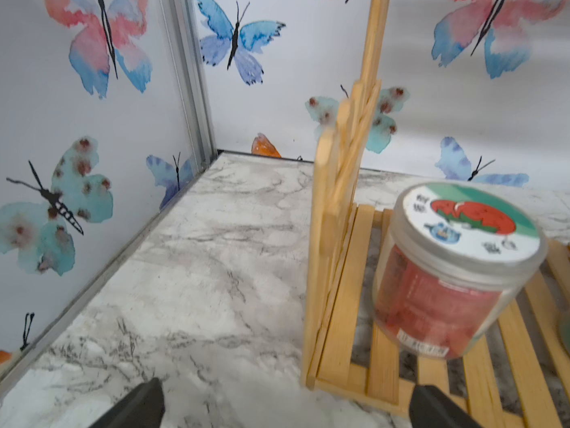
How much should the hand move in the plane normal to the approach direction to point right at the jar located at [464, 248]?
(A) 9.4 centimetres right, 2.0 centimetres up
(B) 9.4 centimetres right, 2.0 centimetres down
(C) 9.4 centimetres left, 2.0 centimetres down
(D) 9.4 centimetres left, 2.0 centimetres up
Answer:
A
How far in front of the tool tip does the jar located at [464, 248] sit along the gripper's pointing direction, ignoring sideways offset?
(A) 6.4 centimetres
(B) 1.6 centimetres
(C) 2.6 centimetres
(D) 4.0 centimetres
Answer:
A
